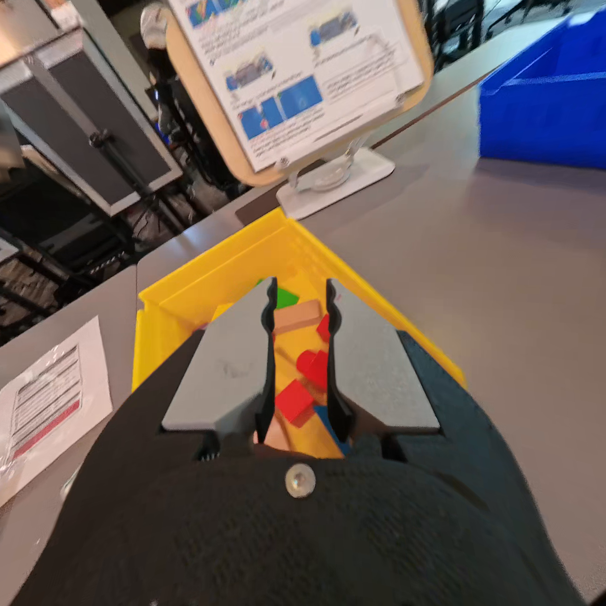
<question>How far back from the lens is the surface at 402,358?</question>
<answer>8.3 cm</answer>
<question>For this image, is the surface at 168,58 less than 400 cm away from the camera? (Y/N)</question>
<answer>Y</answer>
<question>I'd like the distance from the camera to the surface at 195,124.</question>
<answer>143.5 cm</answer>
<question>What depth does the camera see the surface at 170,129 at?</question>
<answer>169.2 cm</answer>
